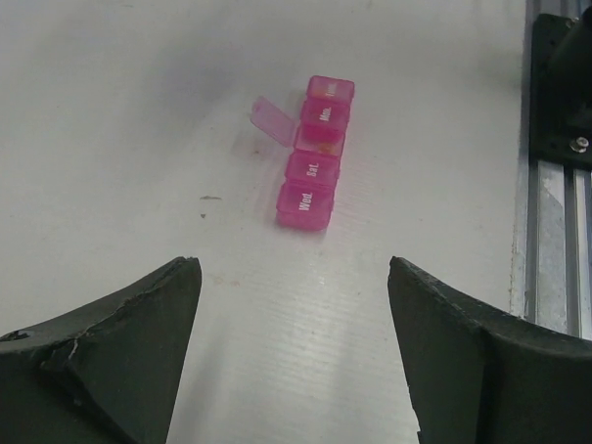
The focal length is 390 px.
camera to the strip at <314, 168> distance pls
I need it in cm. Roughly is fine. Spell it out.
Twenty-nine centimetres.
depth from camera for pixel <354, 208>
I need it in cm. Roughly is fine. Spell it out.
Thirty centimetres.
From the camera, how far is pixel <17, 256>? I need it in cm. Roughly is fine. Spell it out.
Twenty-seven centimetres.
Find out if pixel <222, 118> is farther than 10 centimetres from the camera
Yes.
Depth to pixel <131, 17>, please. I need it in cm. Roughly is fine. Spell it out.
Forty centimetres.
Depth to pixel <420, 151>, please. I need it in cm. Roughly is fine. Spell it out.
Thirty-three centimetres.
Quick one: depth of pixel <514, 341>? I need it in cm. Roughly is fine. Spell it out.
Seven centimetres.
